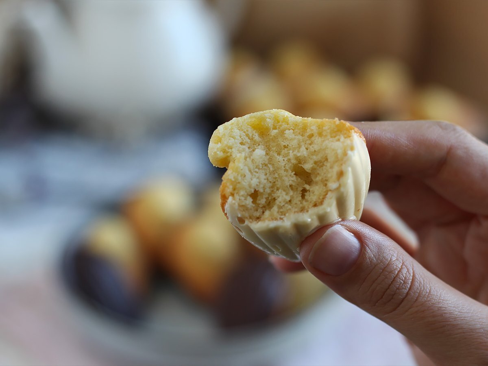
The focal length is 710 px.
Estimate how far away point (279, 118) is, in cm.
20.2
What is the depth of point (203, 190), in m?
0.360
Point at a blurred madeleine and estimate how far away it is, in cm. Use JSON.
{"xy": [159, 213], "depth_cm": 33.8}
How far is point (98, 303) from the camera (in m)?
0.291
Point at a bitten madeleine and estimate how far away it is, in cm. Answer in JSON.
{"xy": [288, 176], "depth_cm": 20.0}
